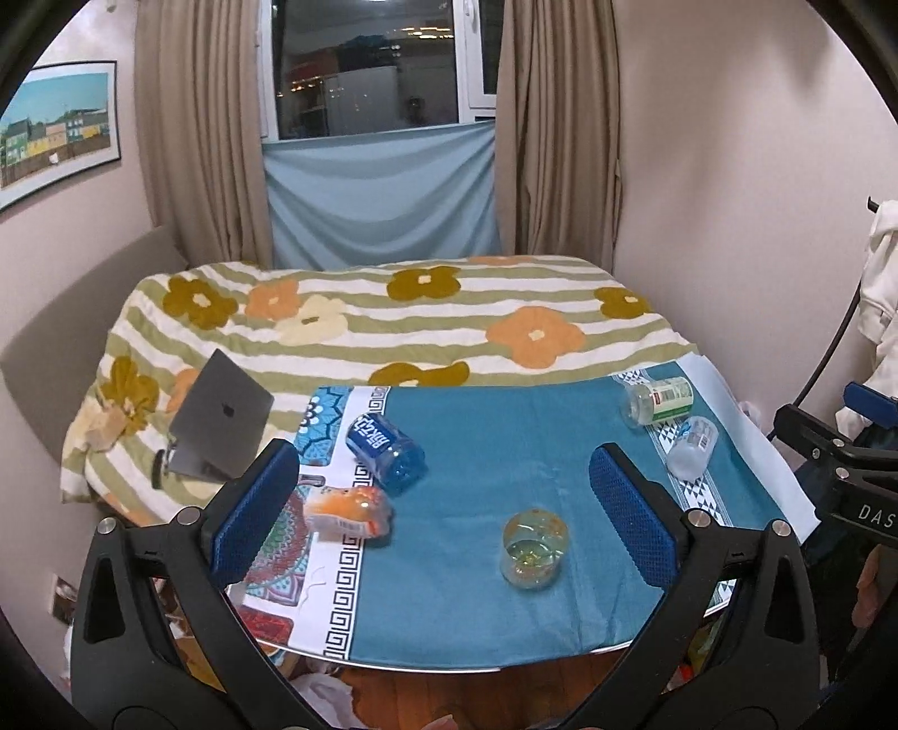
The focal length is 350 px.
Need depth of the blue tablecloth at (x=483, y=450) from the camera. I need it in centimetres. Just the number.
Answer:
43.1
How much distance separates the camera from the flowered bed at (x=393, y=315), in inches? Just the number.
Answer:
40.9
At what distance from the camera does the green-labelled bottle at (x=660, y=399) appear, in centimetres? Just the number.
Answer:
40.6
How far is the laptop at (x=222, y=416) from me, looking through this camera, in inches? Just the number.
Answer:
24.3
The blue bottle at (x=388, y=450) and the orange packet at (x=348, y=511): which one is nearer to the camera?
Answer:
orange packet
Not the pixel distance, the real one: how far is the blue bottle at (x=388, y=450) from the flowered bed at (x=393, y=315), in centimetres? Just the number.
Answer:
70.9
